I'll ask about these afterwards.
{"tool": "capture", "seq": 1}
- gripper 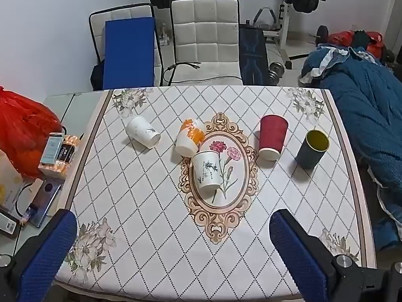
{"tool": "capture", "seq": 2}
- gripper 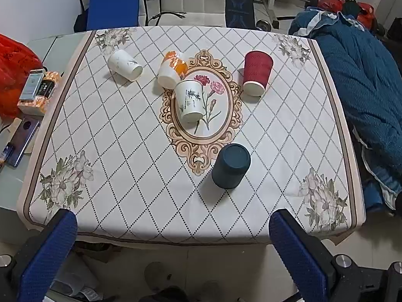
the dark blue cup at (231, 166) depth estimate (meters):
0.424
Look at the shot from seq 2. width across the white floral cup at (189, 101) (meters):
0.063
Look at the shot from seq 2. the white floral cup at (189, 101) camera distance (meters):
0.554
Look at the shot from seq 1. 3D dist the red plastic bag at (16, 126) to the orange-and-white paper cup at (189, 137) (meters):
0.532
